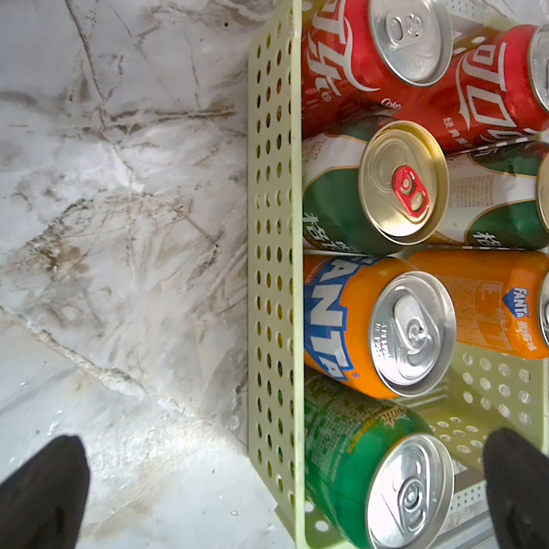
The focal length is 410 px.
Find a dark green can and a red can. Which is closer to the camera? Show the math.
Dark green can: pixel (378, 481), depth ≈ 18.0 cm
Red can: pixel (508, 86), depth ≈ 24.2 cm
Comparison: 18.0 < 24.2
Answer: dark green can
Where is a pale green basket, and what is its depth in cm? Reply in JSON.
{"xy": [493, 392], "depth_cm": 32.8}
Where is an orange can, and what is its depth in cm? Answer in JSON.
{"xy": [521, 294], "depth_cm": 24.7}
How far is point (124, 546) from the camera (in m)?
0.24
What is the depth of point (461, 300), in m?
0.27
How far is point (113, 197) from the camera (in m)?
0.24
